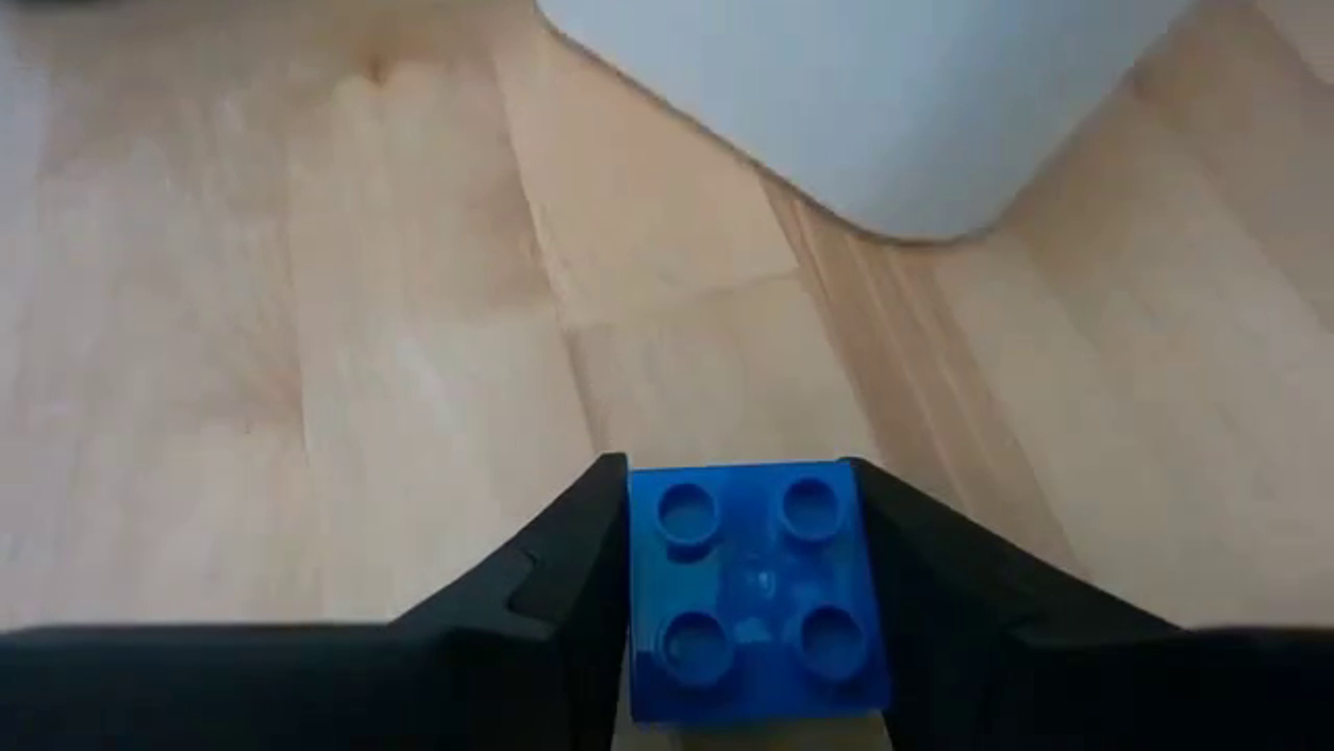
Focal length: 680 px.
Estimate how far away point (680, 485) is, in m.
0.095
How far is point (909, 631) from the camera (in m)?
0.078
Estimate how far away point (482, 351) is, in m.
0.128
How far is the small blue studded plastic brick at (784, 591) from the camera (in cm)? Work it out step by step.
Physical size ≈ 3.2 cm
Edges: (633, 599), (872, 587)
Size in the image = √((872 − 633)² + (599 − 587)²) = 239 px
Depth = focal length × physical size ÷ size in the image = 680 × 3.2 ÷ 239 = 9.1 cm
